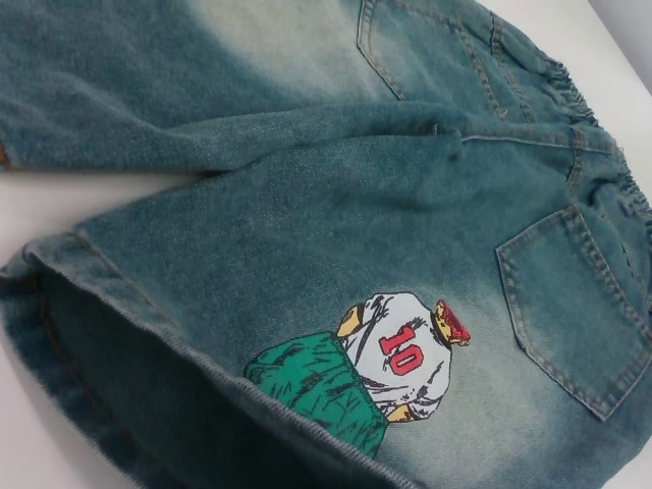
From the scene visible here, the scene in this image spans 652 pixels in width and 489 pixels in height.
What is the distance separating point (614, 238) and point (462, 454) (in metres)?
0.239

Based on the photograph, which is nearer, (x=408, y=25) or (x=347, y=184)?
(x=347, y=184)

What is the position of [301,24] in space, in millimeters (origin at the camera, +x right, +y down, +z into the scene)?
(-11, -132, 368)

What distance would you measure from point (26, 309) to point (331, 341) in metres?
0.119

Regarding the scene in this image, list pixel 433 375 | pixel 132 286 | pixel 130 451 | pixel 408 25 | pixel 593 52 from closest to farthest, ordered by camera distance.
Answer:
pixel 130 451 → pixel 132 286 → pixel 433 375 → pixel 408 25 → pixel 593 52

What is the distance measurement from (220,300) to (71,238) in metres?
0.061

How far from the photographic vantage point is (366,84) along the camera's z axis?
37.5 cm

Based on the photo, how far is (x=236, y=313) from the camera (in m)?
0.240

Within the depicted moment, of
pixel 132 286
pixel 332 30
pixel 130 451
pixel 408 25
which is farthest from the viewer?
pixel 408 25

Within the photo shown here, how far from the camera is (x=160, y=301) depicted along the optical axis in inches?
8.78

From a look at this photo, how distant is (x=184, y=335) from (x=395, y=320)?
0.107 metres

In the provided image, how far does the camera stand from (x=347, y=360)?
0.264 m

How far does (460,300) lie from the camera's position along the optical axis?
0.325m

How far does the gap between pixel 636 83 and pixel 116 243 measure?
708mm

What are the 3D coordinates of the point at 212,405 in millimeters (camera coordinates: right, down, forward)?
(-35, 52, 203)

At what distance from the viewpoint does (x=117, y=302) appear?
0.202 m

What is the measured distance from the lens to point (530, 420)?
31.4 cm

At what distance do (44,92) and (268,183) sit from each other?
0.307 ft

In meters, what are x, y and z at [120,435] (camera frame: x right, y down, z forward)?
(-0.062, 0.059, 0.196)

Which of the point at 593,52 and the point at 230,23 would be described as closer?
the point at 230,23

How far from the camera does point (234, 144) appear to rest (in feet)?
0.826

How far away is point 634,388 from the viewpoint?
378 millimetres

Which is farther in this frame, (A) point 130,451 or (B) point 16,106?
(B) point 16,106
